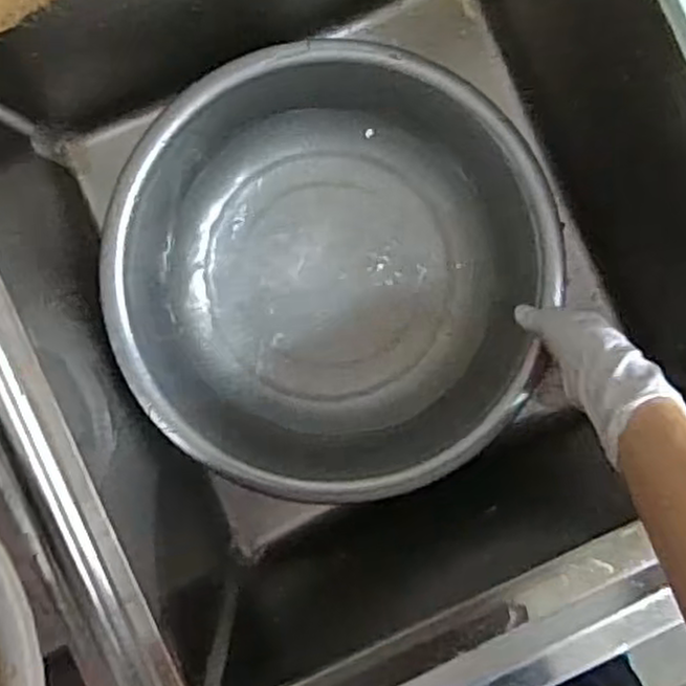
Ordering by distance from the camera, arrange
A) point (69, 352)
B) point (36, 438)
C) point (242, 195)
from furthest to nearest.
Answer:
point (242, 195) → point (69, 352) → point (36, 438)

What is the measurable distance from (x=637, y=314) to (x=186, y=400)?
41.6 centimetres

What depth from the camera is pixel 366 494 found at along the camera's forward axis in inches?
25.82

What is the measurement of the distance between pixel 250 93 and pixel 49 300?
25.9cm

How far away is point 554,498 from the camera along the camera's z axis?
67.7cm

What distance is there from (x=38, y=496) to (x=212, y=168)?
0.361 m

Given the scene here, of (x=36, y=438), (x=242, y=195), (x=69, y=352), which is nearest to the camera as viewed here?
(x=36, y=438)

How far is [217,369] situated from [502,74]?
1.291 ft

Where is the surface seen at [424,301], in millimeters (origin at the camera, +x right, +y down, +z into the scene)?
(79, -43, 731)

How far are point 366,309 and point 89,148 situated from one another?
0.306m

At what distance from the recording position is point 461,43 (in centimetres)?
71.8

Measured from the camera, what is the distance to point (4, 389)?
45.7 cm

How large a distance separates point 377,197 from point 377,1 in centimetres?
19.6

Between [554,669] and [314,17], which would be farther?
[314,17]

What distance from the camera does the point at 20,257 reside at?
2.026 ft

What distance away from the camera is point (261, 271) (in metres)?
0.708

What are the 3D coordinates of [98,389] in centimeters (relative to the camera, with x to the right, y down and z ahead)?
(-19.3, 3.4, 60.4)

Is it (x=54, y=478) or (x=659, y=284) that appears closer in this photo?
(x=54, y=478)

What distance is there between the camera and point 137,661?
46.6cm

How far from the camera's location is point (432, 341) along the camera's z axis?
724 millimetres

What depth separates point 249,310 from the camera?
27.81 inches

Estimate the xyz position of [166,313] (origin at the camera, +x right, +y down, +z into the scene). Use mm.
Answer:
(-161, -29, 685)

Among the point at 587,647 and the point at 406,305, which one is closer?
the point at 587,647
